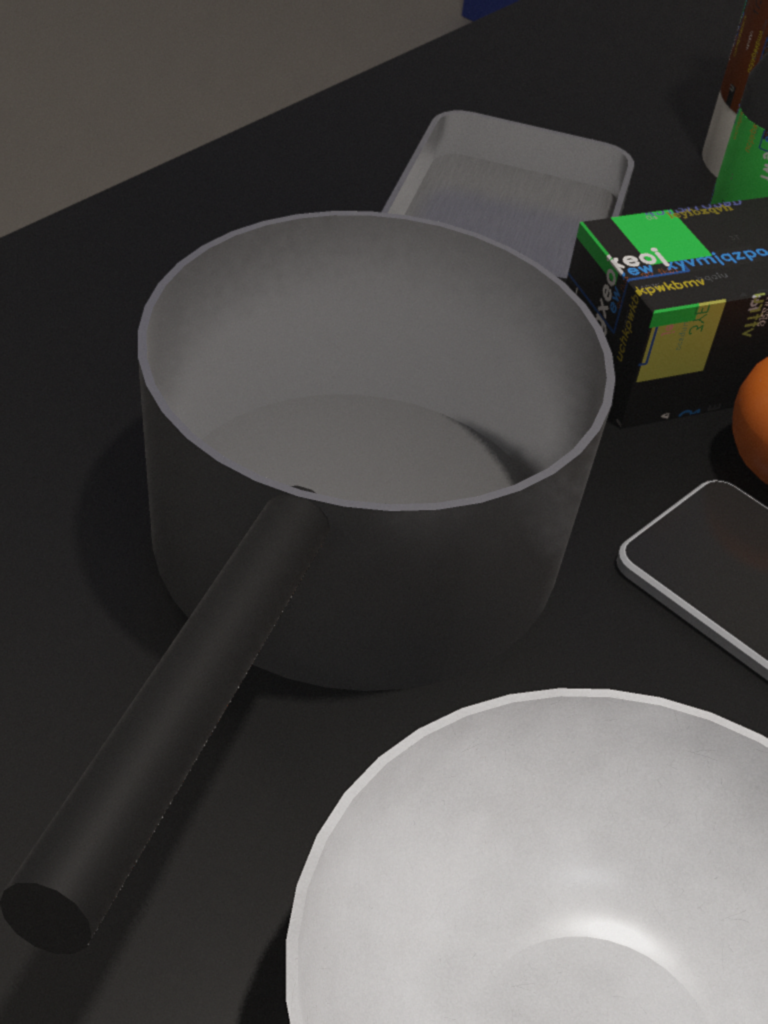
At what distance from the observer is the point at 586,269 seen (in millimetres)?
612

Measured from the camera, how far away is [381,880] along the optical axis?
40.9 centimetres

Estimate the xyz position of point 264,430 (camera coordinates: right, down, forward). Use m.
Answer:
(-0.051, -0.035, 0.581)

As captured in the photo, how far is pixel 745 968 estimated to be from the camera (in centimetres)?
41.9

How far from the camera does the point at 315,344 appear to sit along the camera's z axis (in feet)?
1.907

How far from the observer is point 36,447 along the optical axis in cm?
56.6

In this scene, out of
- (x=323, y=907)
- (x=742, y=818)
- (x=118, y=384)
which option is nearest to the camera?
(x=323, y=907)

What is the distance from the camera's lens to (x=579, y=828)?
43.9 centimetres

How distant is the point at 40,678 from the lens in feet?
1.584

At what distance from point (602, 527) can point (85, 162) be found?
1.925 meters

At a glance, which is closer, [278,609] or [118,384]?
[278,609]

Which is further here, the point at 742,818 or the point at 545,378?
the point at 545,378

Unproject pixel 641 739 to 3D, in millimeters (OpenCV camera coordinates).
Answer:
(82, 73, 434)

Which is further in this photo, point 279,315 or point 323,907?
point 279,315

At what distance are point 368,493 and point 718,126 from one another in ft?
1.162

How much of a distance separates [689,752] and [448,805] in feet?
0.259

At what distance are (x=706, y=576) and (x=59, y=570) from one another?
0.830ft

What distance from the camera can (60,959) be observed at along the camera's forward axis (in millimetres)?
410

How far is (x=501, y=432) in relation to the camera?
22.95 inches

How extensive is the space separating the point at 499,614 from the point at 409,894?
11.3 centimetres

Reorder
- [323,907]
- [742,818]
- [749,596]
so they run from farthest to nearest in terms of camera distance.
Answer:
[749,596], [742,818], [323,907]

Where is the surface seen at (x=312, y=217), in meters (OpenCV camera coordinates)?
(-0.028, -0.117, 0.537)

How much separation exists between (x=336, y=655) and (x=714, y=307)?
231 millimetres
